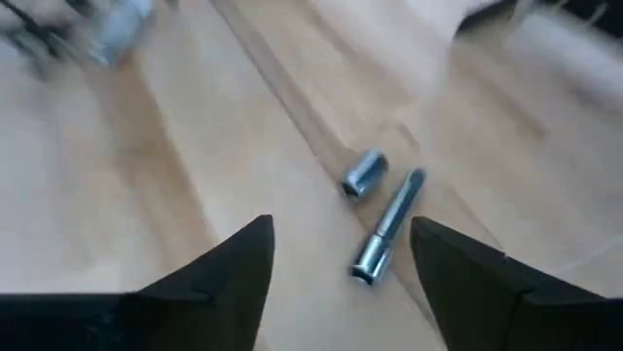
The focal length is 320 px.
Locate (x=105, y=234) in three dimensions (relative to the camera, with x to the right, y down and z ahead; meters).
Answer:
(-0.105, 0.029, 0.157)

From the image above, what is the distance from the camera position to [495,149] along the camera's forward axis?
20.4 centimetres

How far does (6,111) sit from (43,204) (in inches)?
3.14

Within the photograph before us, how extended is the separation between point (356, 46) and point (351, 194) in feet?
0.461

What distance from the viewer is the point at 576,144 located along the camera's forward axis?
0.692ft

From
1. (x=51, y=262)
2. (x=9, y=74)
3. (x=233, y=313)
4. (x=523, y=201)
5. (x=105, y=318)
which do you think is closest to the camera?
(x=105, y=318)

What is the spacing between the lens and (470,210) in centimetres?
17.8

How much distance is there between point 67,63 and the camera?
0.220 m

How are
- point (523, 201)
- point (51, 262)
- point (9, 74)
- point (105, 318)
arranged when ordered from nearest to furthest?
point (105, 318) < point (51, 262) < point (523, 201) < point (9, 74)

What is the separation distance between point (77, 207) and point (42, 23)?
0.560 feet

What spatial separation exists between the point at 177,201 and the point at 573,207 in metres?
0.226

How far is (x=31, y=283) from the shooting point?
142mm

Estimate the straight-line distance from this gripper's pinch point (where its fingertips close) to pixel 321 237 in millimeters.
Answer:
56

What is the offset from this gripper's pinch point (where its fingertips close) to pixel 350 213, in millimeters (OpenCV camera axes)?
(9, 2, 63)

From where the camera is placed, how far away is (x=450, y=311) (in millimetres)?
81

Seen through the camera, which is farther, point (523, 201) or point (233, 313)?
point (523, 201)

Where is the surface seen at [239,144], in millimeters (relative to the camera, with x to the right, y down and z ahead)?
(-46, -19, 192)

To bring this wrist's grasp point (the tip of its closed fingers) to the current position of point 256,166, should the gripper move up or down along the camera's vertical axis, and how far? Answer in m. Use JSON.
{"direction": "up", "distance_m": 0.024}

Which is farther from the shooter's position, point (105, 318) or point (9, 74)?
point (9, 74)

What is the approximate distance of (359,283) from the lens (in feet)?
0.499

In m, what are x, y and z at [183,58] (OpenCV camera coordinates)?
(-0.098, -0.086, 0.231)

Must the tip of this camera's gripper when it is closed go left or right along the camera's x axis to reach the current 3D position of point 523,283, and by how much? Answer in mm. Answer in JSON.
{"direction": "right", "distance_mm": 30}

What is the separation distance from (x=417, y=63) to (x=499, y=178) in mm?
110

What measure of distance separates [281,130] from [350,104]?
0.052 m

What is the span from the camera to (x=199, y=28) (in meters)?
0.252

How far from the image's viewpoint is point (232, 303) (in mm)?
67

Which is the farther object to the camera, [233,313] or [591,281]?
[591,281]
